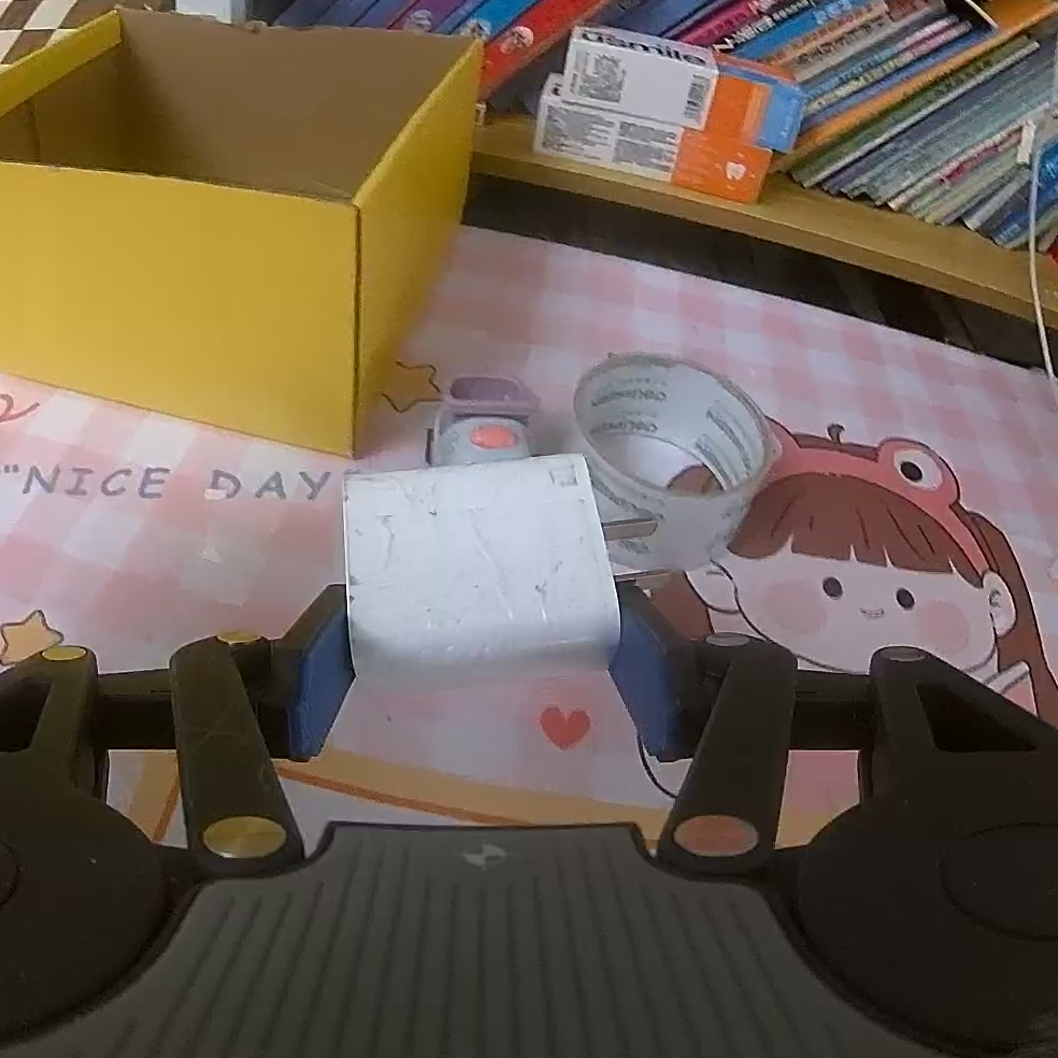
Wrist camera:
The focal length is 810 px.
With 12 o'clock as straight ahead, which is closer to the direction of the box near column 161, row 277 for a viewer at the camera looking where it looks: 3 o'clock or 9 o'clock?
9 o'clock

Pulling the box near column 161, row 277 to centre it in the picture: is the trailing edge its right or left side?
left

